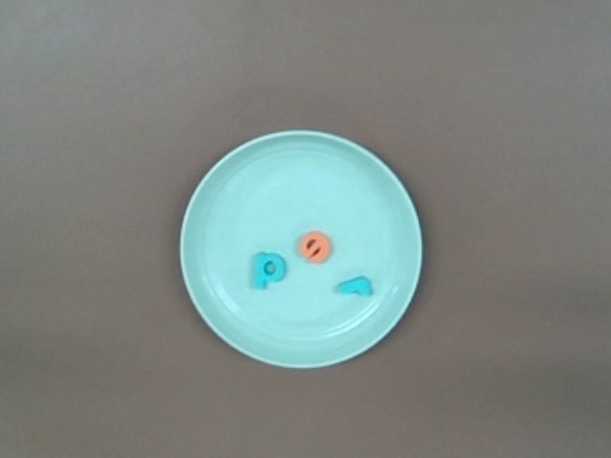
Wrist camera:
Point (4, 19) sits 56 cm from the camera.
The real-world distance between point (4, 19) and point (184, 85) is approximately 16 cm.
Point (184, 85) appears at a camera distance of 56 cm.
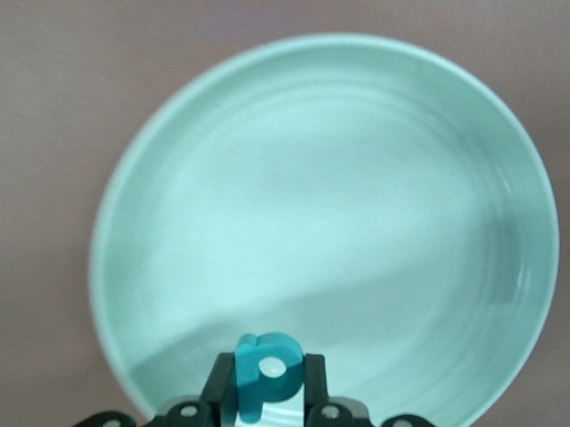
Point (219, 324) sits 19 cm from the camera.
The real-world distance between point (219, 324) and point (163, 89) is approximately 10 cm.
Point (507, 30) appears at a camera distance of 19 cm.
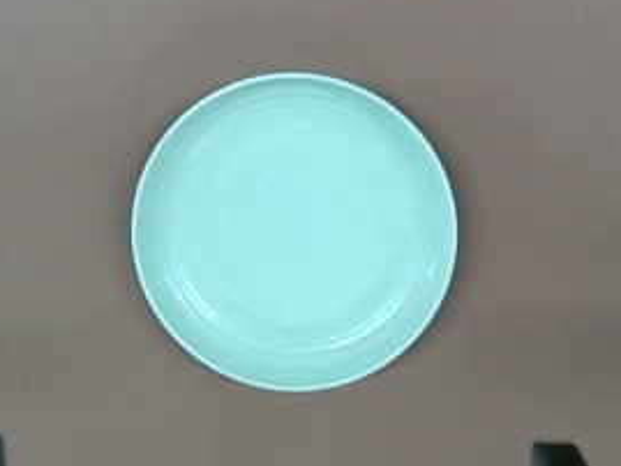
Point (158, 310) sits 57 cm from the camera.
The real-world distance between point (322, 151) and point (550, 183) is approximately 14 cm.
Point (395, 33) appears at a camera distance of 54 cm.
